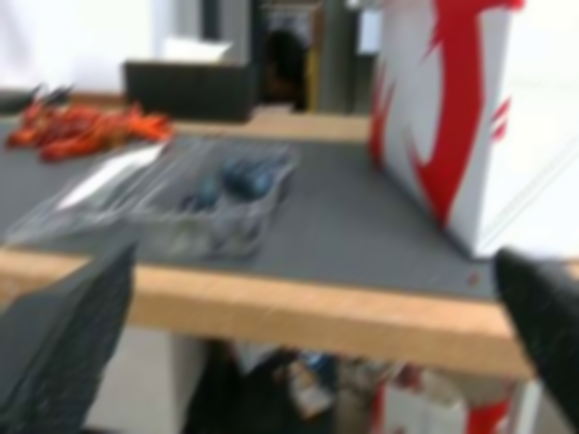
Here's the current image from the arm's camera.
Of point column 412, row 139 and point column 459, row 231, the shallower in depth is point column 459, row 231.
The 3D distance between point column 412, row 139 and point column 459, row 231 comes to 9.7 centimeters.
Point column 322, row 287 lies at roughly 29.0 centimeters from the camera.
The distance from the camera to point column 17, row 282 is 29.0 centimeters.
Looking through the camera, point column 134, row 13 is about 88.8 centimeters away.
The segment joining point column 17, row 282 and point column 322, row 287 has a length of 21.1 centimeters.
